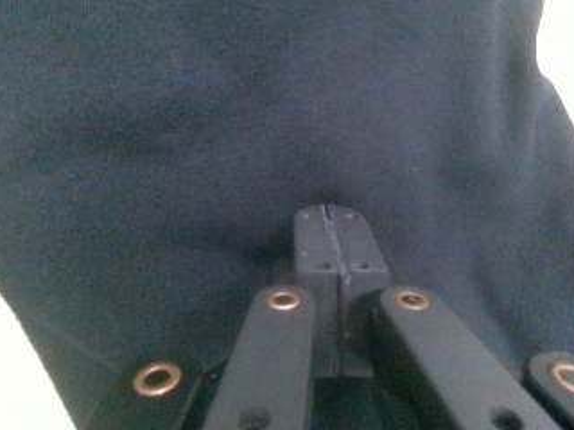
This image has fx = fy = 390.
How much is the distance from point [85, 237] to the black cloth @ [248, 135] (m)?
0.052
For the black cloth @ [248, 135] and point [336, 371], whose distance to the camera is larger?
black cloth @ [248, 135]
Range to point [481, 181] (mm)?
162
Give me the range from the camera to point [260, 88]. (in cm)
11.2
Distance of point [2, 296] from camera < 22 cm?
yes
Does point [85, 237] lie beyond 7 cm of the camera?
yes
